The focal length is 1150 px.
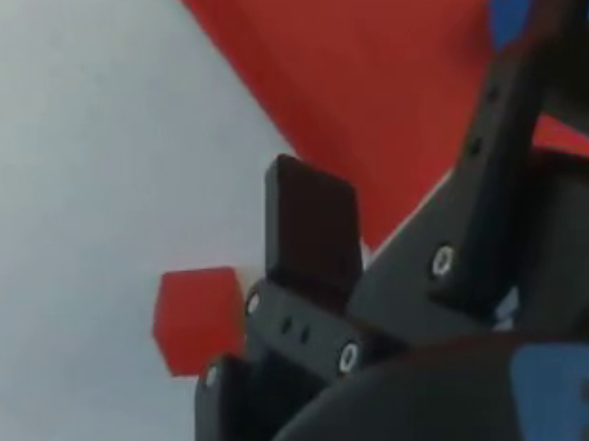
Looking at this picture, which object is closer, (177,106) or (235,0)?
(235,0)

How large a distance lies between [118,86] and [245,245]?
84mm

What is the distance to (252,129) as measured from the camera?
39.4 centimetres

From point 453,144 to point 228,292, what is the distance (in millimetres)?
105

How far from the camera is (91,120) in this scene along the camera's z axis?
0.395m

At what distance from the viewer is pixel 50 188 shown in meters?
0.418

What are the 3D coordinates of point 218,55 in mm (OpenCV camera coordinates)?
(-25, -54, 374)

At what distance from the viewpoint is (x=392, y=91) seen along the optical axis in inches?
14.86

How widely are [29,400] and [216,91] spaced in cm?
19.3

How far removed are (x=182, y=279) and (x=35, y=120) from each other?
8.7 cm

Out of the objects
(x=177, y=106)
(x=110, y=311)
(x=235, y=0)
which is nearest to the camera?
(x=235, y=0)

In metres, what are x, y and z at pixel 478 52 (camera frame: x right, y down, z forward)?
(0.058, -0.054, 0.365)

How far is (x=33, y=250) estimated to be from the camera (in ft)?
1.444

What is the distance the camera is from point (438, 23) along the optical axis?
14.14 inches

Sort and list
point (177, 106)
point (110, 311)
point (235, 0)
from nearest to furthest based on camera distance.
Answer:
point (235, 0), point (177, 106), point (110, 311)

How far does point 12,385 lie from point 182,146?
0.159 m

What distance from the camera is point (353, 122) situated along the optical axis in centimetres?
38.6

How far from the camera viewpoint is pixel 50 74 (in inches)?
15.06

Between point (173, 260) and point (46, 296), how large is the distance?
57mm

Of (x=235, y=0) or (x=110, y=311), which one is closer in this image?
(x=235, y=0)

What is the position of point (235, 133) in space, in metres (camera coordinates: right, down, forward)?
(-0.020, -0.030, 0.396)

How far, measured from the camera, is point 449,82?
1.227ft
